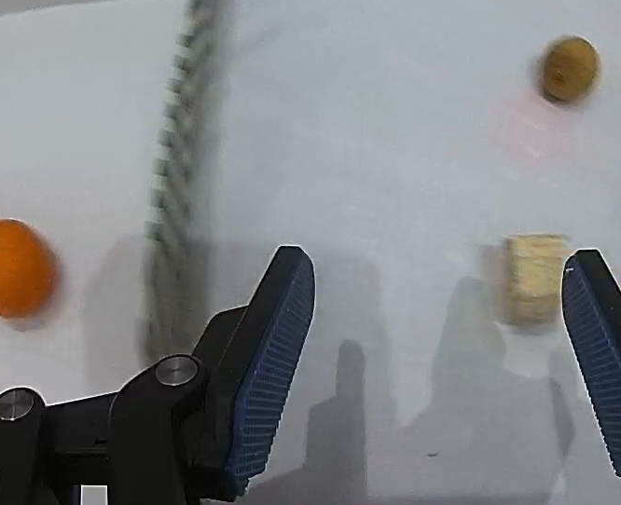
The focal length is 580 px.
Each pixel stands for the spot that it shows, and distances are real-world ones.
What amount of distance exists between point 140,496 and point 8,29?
0.256 meters

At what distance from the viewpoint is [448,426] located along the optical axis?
161 millimetres

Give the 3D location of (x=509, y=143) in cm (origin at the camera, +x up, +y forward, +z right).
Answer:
(4.0, 20.0, 7.3)

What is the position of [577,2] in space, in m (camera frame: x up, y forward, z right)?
(0.116, 0.229, 0.124)

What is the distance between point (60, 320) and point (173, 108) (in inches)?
3.19

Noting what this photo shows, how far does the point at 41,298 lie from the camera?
176 mm

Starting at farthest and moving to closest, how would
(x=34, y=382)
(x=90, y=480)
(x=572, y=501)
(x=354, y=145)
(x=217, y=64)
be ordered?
(x=217, y=64) > (x=354, y=145) > (x=34, y=382) > (x=572, y=501) > (x=90, y=480)

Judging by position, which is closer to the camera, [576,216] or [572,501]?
[572,501]

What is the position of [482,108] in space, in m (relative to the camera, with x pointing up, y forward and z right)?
(0.055, 0.207, 0.065)

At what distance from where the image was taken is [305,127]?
0.209 meters

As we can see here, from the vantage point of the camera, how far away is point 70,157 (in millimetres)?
209

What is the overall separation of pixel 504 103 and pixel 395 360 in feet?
0.358

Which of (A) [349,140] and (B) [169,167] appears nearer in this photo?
(B) [169,167]

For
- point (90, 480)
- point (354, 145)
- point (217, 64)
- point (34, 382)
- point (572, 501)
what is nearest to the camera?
point (90, 480)

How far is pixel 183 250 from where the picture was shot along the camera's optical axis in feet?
0.595

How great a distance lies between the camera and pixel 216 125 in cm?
21.2

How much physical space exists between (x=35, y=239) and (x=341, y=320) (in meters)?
0.103

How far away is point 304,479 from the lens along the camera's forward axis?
15.9 cm

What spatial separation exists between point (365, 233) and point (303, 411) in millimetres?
62

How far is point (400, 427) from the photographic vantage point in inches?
6.40

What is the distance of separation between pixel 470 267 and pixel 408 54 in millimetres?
95

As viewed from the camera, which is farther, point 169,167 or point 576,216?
point 576,216

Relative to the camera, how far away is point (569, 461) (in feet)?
0.500
